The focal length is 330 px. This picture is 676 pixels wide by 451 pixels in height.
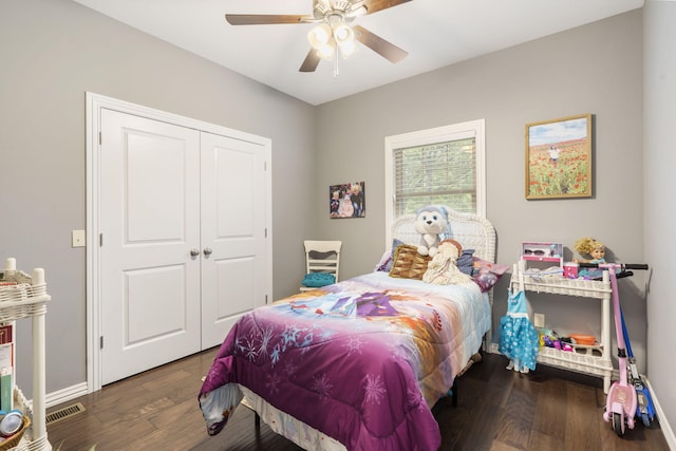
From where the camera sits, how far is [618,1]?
7.77ft

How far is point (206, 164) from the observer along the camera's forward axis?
3.12m

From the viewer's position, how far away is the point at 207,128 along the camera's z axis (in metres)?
3.12

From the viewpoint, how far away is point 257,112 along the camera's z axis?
3596 mm

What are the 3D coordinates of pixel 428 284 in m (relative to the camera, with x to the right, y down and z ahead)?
(0.70, 0.46, 2.54)

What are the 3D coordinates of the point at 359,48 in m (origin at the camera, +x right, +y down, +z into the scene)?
(0.19, -1.59, 2.96)

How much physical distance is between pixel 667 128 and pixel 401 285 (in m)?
1.78

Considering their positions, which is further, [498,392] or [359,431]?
[498,392]

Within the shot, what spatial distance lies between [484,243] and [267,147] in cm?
247

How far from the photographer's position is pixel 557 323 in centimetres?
274

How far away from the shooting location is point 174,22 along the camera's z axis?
8.44 ft

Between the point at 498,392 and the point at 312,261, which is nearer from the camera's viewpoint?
the point at 498,392

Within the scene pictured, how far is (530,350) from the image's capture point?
2465 millimetres

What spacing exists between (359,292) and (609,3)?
9.07 ft

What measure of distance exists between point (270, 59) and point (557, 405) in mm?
3555

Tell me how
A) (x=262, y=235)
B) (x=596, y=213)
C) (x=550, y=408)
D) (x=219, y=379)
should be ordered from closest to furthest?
1. (x=219, y=379)
2. (x=550, y=408)
3. (x=596, y=213)
4. (x=262, y=235)

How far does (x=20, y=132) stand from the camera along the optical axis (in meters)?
2.10

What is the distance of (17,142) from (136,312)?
141cm

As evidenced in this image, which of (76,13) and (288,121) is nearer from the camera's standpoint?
(76,13)

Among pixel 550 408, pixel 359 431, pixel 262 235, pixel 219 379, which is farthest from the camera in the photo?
pixel 262 235

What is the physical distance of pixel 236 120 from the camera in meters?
3.38

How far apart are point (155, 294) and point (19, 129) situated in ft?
4.76

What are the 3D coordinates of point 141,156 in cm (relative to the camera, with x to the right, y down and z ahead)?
(-159, -55, 266)
